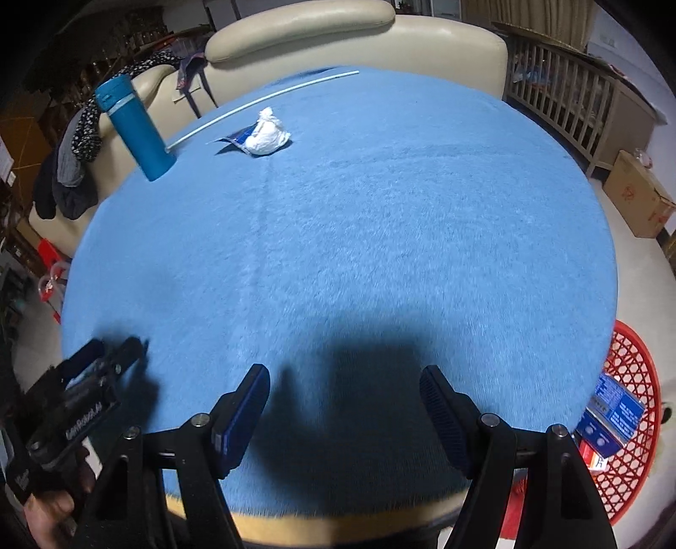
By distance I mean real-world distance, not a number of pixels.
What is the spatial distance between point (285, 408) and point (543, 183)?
1.064ft

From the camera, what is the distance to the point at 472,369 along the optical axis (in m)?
0.134

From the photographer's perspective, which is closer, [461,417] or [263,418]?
[461,417]

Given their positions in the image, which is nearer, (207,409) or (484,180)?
(207,409)

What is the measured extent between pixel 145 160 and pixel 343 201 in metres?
0.387

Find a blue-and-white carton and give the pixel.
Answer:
(613,408)

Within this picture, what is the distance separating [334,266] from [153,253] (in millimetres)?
214

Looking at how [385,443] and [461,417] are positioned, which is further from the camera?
[385,443]

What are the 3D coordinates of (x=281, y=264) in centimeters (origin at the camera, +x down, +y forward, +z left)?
(-2.4, 19.0, 4.6)

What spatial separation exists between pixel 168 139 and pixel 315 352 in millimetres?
693

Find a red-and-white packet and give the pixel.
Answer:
[594, 458]

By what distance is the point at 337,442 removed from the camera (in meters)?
0.127

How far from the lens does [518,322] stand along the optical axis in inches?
5.57

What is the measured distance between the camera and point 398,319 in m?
0.157

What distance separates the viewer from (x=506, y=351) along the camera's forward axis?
13.5cm

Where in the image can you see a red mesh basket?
(634, 376)

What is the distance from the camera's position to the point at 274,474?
0.120 m

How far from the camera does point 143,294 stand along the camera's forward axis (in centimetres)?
20.3

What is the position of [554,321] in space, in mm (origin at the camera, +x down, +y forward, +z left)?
(17, 136, -148)

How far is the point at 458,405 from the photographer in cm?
8.0
